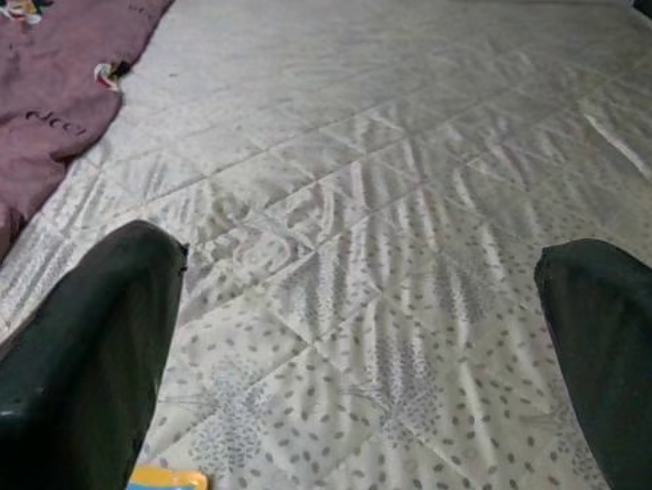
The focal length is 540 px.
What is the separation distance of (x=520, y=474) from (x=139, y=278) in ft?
1.41

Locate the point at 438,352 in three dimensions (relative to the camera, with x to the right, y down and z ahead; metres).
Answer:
(0.107, 0.101, 0.509)

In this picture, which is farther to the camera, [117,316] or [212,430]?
[212,430]

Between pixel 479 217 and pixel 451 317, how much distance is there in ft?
0.57

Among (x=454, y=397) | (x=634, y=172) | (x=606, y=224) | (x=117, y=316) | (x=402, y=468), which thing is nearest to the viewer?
(x=117, y=316)

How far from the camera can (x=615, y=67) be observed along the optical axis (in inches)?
40.56

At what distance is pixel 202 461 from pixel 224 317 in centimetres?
14.4

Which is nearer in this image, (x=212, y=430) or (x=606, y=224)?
(x=212, y=430)

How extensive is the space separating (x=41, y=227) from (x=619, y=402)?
2.120 ft

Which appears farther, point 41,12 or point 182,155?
point 41,12

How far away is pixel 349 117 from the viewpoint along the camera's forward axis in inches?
32.53

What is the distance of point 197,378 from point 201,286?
111 mm

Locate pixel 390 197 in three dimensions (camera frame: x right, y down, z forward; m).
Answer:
(0.083, -0.060, 0.684)

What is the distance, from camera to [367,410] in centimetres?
45.9

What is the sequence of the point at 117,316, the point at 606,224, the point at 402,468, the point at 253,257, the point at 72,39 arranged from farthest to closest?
the point at 72,39 → the point at 606,224 → the point at 253,257 → the point at 402,468 → the point at 117,316

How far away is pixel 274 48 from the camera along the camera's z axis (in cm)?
100.3

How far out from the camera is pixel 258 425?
0.44m

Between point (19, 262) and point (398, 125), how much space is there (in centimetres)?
54.5

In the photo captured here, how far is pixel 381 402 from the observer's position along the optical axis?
0.47 meters

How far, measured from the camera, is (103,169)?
0.69m

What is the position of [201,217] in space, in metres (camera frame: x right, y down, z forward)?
(-0.147, -0.032, 0.634)

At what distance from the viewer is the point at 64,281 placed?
72 millimetres

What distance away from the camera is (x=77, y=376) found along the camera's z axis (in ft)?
0.20
